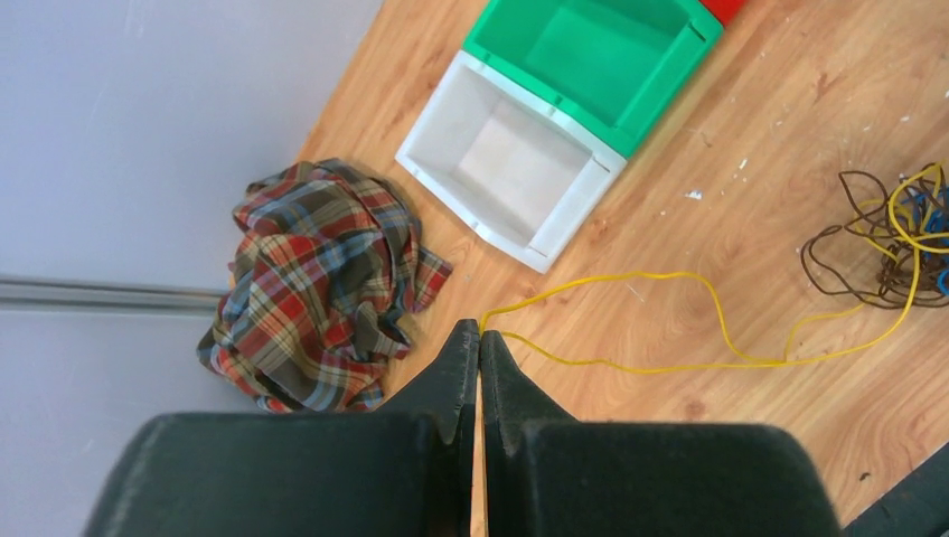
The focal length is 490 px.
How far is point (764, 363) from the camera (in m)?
0.36
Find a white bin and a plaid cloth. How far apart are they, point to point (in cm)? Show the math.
White bin: pixel (503, 156), depth ≈ 50.0 cm
Plaid cloth: pixel (334, 269), depth ≈ 50.5 cm
Offset in the image plane ≈ 21.1 cm
Depth offset = 50.5 - 50.0 = 0.5 cm
Total distance = √(offset in the image plane² + depth offset²) = √(21.1² + 0.5²) = 21.1 cm
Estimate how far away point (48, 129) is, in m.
0.49
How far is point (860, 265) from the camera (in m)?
0.33
